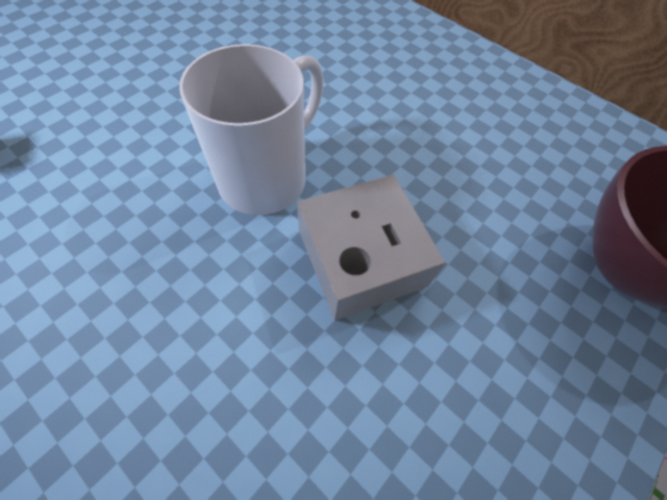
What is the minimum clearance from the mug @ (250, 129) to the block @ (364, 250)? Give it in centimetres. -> 2.5 centimetres
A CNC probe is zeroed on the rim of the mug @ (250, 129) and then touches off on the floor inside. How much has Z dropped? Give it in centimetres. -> 9.5 centimetres
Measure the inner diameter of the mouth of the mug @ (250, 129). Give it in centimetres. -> 7.5 centimetres
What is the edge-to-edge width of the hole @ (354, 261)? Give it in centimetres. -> 2.1 centimetres
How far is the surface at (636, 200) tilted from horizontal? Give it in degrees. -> 62 deg
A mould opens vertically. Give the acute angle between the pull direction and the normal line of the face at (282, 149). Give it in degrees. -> 89 deg
